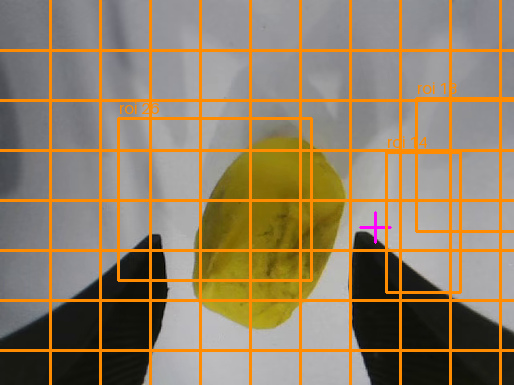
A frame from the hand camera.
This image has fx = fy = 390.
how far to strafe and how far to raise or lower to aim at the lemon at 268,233 0.2 inches to the right / 0.2 inches up
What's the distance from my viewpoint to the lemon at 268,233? 4.9 inches
